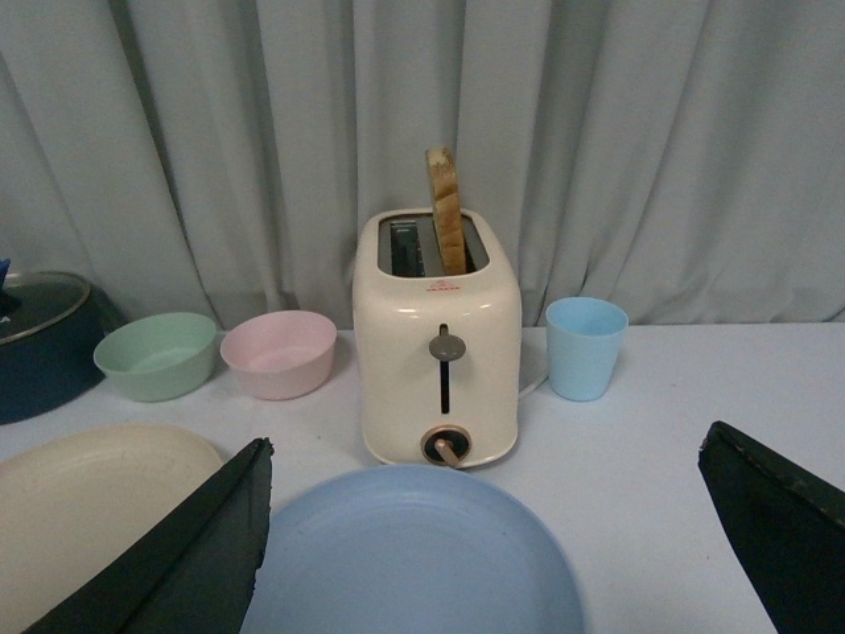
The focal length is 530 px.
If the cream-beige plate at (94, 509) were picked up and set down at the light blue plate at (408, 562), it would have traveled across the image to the right.
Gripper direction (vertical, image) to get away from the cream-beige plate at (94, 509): up.
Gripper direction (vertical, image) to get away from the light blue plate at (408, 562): up.
